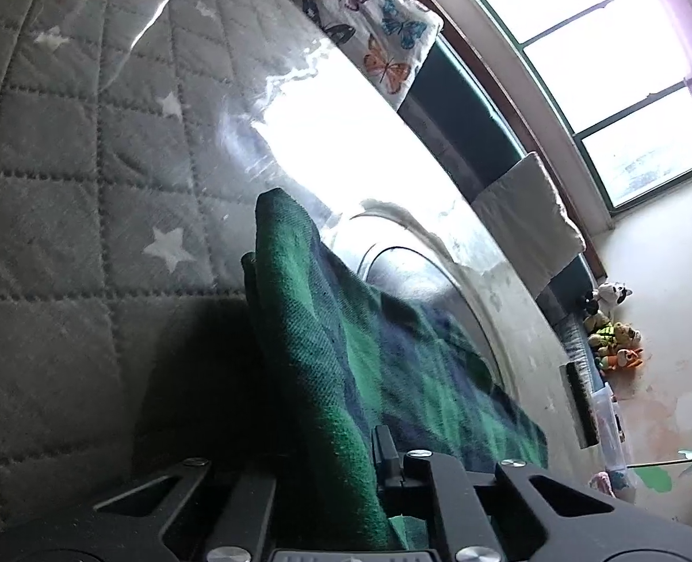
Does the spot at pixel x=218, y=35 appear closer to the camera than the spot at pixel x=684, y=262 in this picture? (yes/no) yes
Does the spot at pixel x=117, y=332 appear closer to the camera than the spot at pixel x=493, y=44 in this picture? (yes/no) yes
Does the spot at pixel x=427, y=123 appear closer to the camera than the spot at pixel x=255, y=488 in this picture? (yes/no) no
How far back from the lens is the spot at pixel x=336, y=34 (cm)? Close to 132 centimeters.
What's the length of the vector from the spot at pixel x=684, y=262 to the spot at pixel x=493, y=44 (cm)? Looks like 170 centimeters.
